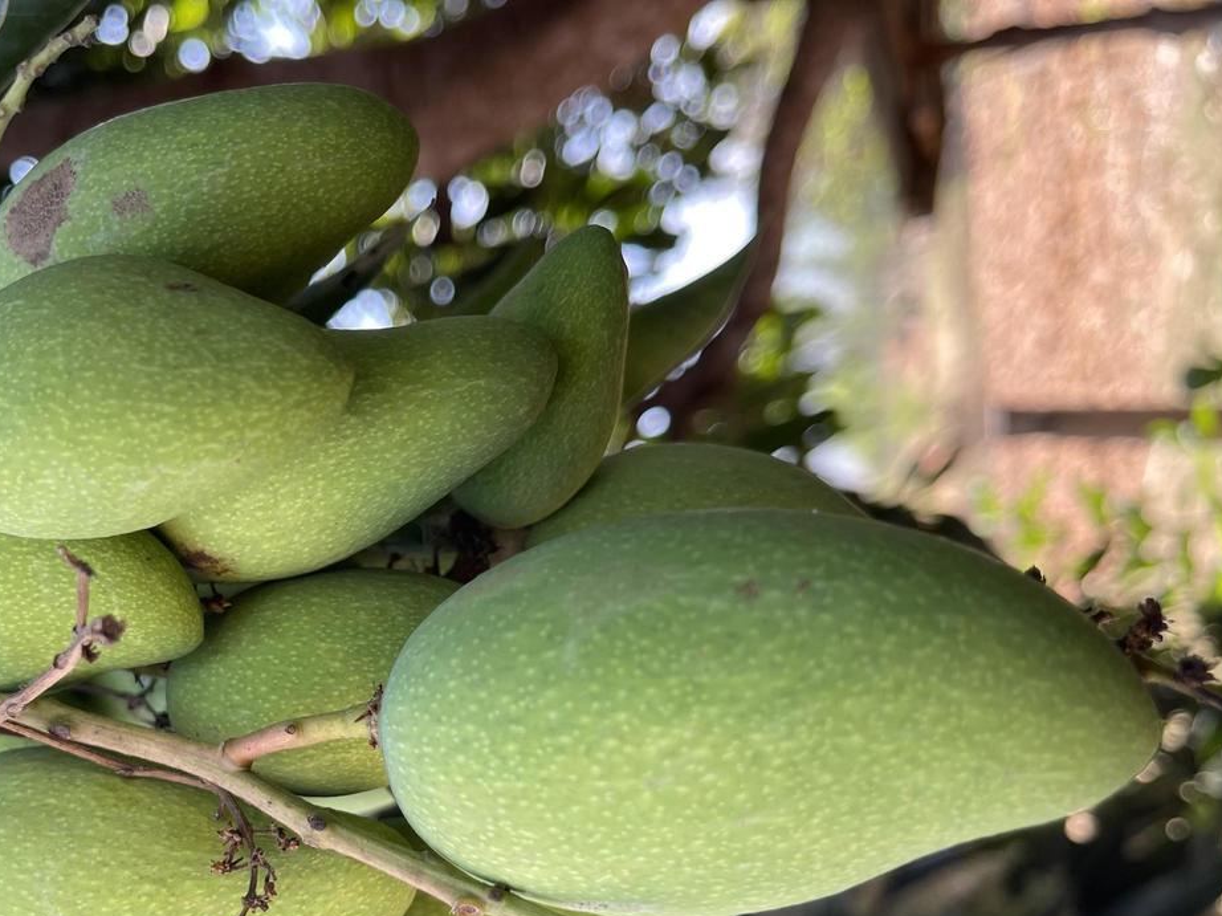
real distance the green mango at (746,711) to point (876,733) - 1.7 cm
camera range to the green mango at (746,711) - 25.1 cm
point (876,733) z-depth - 25.2 cm
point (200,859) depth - 29.9 cm
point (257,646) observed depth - 30.3 cm
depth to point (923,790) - 25.8 cm
